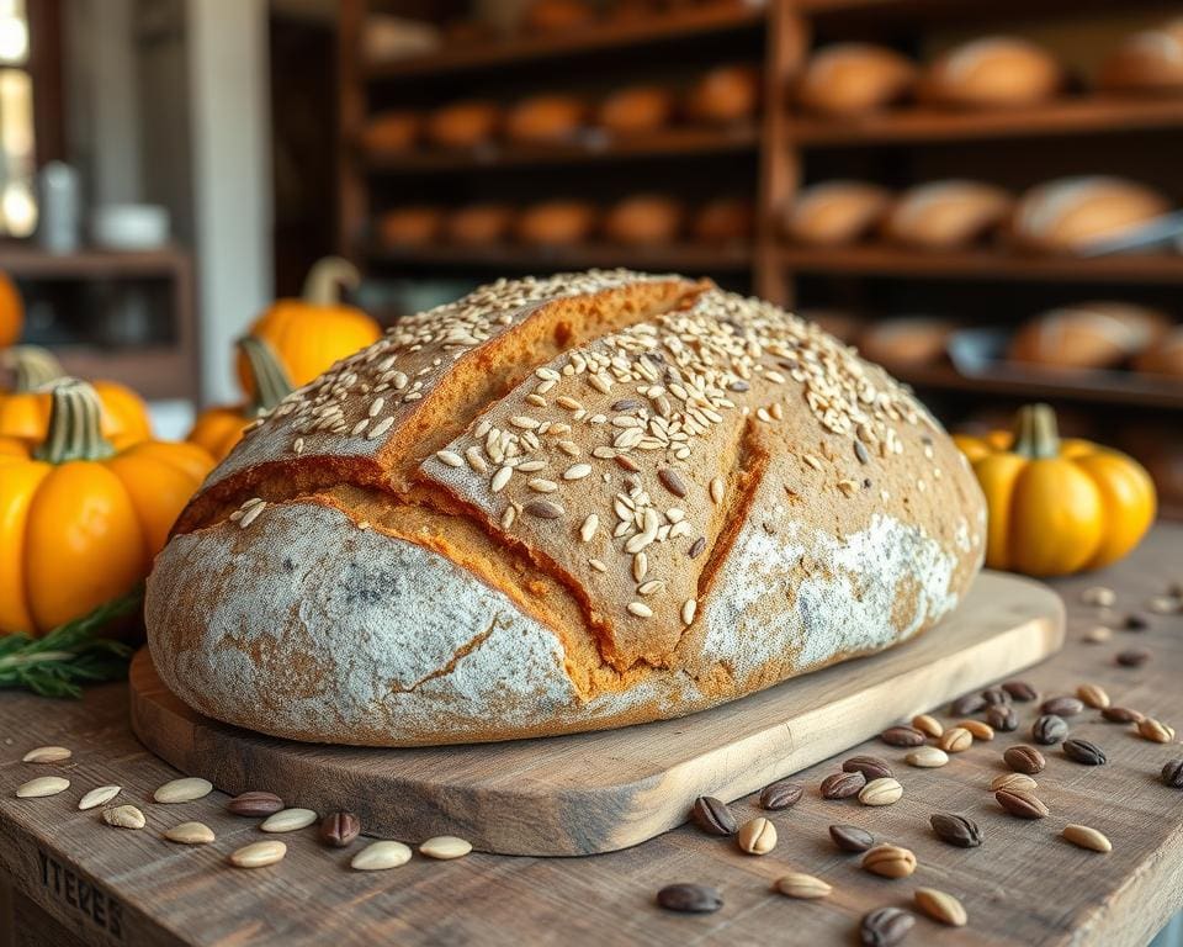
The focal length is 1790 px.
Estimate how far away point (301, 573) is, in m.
0.58
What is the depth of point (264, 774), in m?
0.59
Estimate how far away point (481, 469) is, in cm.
59.7
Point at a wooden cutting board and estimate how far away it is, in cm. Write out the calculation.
Position in the image: (626, 757)
Opposite edges: (153, 750), (1062, 639)
Apparent span = sqrt((1062 - 153)**2 + (750 - 639)**2) = 916 px
Physical span ~ 30.2 cm
Depth = focal length * physical span / apparent span = 1790 * 30.2 / 916 = 59.0 cm
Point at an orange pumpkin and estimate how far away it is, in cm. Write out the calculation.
Position in the image: (1057, 498)
Opposite edges: (954, 439), (1141, 535)
Apparent span = sqrt((1141 - 954)**2 + (535 - 439)**2) = 210 px
Physical span ~ 9.5 cm
Depth = focal length * physical span / apparent span = 1790 * 9.5 / 210 = 81.0 cm
